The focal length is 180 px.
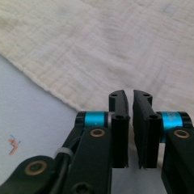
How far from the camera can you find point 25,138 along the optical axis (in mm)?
124

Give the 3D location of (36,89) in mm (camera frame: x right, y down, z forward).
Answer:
(-48, -6, 144)

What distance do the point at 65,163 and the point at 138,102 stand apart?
1.86 inches

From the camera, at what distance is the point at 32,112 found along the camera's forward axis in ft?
0.438

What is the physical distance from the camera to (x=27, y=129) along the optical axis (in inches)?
5.00

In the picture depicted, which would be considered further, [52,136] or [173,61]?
[173,61]

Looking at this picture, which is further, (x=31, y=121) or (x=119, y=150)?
(x=31, y=121)

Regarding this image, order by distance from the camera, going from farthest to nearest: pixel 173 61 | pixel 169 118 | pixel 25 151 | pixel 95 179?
pixel 173 61, pixel 25 151, pixel 169 118, pixel 95 179

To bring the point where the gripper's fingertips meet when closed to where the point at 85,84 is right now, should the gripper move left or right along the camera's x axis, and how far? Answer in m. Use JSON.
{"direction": "left", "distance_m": 0.028}

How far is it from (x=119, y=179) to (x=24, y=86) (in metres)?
0.101

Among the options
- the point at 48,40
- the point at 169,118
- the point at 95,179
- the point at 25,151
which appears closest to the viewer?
the point at 95,179

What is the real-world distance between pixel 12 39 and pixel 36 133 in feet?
0.336

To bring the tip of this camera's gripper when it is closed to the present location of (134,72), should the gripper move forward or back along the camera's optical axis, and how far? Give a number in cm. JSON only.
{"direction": "forward", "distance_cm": 3.5}

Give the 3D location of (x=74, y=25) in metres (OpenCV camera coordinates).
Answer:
(-0.023, -0.074, 0.183)

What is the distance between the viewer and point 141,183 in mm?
104

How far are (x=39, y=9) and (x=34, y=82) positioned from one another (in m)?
0.101

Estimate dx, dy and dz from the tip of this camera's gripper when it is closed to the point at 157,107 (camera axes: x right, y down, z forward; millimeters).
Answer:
(27, 0, 16)

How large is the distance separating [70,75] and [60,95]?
0.067ft

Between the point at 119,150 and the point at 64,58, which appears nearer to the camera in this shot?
the point at 119,150

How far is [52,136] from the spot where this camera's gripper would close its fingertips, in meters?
0.055

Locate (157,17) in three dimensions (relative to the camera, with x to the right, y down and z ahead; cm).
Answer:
(6.5, -8.6, 18.4)

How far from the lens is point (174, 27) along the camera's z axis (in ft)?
0.572

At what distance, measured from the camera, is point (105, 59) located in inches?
6.17

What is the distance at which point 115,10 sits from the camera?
0.193 m

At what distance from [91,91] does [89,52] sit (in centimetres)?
4.2

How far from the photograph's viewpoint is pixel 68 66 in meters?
0.155

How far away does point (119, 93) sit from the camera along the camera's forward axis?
10.1 cm
